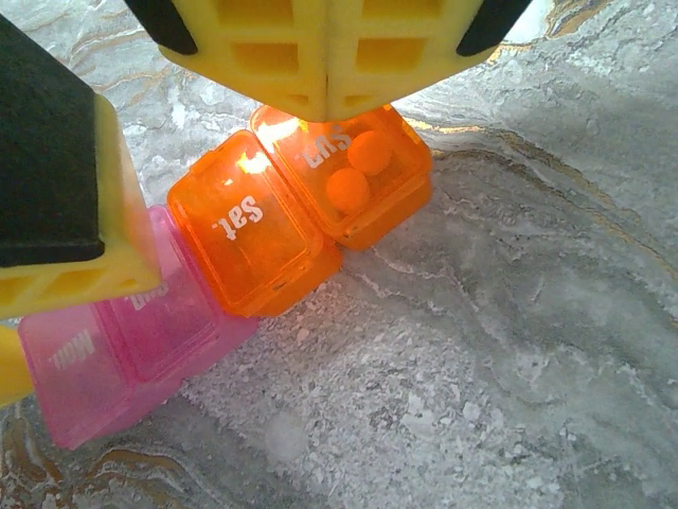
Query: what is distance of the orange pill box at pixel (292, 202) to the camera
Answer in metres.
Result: ~0.094 m
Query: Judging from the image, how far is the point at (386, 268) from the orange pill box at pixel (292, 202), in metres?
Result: ~0.031 m
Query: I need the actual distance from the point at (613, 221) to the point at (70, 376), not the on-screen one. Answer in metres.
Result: ~0.138 m
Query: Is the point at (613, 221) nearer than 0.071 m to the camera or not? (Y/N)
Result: N
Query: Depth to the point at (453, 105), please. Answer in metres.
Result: ~0.110 m
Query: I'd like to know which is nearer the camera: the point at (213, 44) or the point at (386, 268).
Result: The point at (213, 44)
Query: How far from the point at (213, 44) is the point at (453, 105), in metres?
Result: ~0.071 m
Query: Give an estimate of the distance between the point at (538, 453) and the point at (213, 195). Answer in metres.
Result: ~0.095 m
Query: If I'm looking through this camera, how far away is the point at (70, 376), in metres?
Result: ~0.106 m
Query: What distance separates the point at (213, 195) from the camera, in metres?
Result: ~0.100 m
